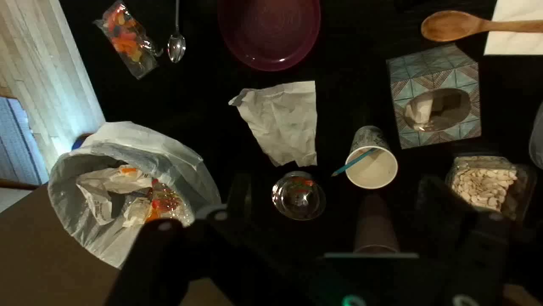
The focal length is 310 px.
Side to side, the width of the small round bowl near (292,203) is about 4.4 inches.
Of the two, the small round bowl near (292,203) and the pencil near (355,161), the one nearest the camera is the pencil.
